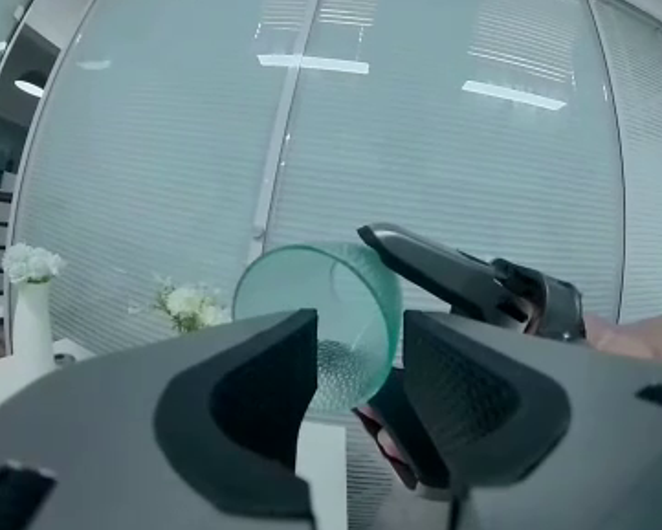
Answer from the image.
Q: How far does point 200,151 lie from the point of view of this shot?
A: About 71.1 cm.
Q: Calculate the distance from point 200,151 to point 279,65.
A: About 34.3 cm.
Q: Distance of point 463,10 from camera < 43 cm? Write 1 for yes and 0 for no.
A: 0
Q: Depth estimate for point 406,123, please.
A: About 65.1 cm.
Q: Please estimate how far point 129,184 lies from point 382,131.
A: About 78.1 cm.
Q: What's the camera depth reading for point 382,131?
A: About 65.9 cm.
